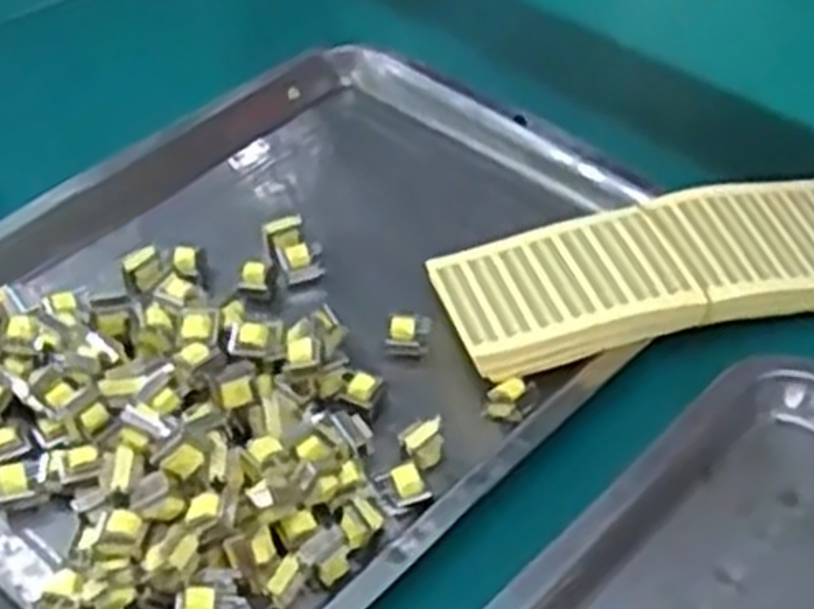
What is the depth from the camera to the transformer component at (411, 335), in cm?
53.5
